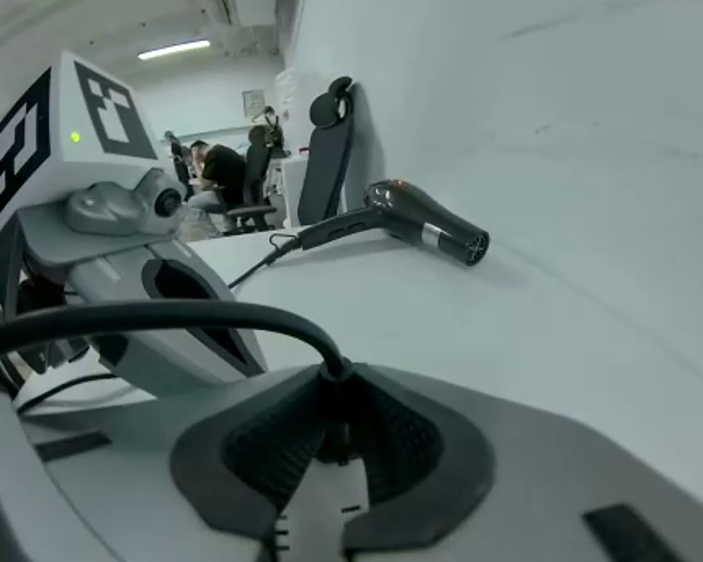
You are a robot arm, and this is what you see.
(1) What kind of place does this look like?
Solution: It looks like an indoor office or lab with white walls and office chairs.
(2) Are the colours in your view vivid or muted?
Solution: They are muted, with mostly greys, whites and blacks and a slight cool tint.
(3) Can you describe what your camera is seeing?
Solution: A black hair dryer lies on a white surface beside a white wall, with gripper parts and a cable in the foreground, another gripper-like device with black-and-white markers on the left, and office chairs and a seated person in the background.
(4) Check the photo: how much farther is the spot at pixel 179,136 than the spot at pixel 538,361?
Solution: 3.249 m.
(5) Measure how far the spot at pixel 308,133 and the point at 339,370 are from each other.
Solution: 1.338 m.
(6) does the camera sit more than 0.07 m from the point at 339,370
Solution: Yes.
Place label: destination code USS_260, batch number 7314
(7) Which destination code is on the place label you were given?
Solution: USS_260
